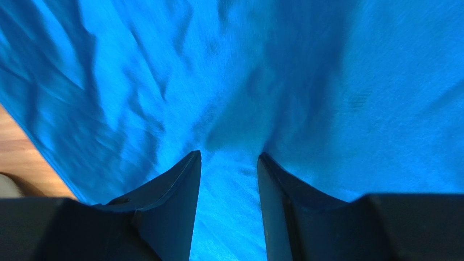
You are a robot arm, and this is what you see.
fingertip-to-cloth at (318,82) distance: 0.069 metres
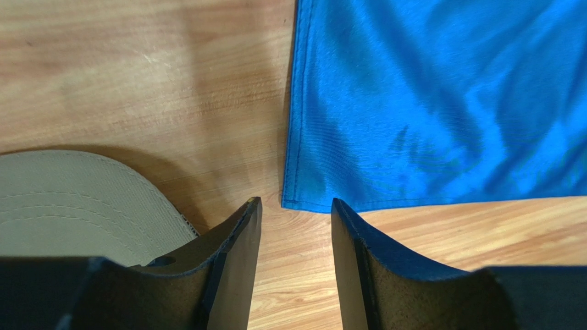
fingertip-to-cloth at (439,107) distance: 0.094 metres
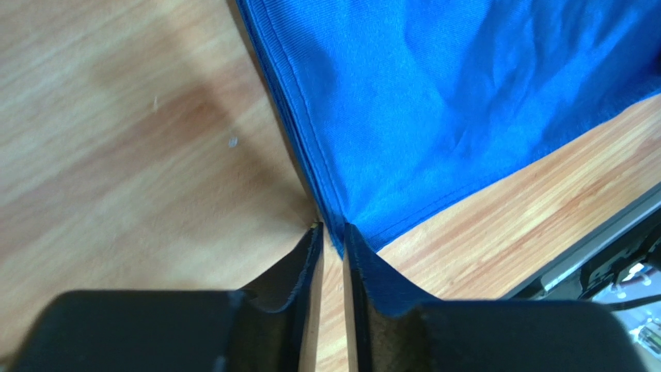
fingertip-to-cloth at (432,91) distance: 0.073 metres
